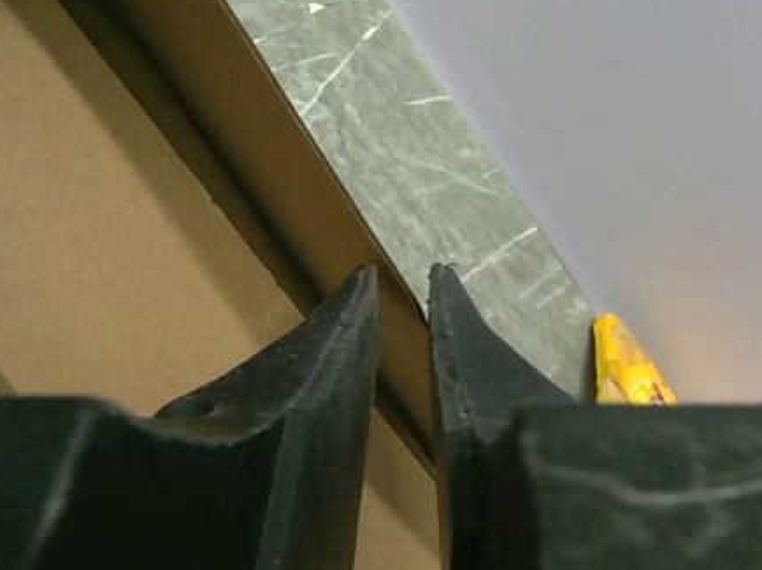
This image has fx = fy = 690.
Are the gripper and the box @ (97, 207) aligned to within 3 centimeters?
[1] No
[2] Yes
[1]
